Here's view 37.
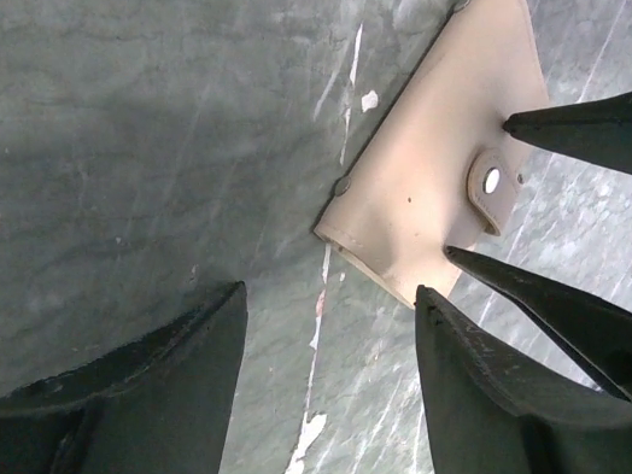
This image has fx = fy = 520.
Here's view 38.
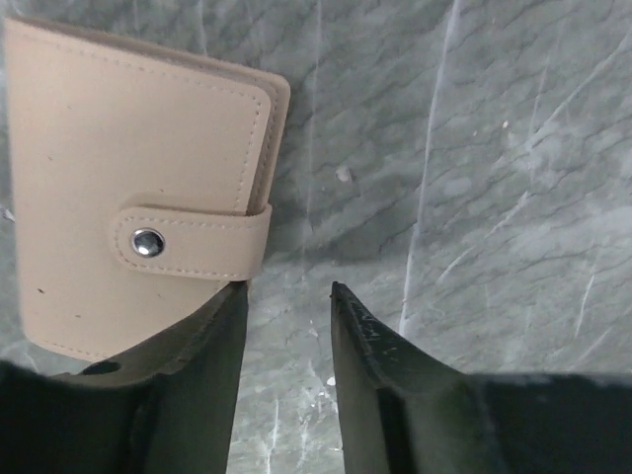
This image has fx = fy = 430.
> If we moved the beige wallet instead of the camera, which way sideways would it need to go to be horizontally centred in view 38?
right
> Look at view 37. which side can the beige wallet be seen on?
right
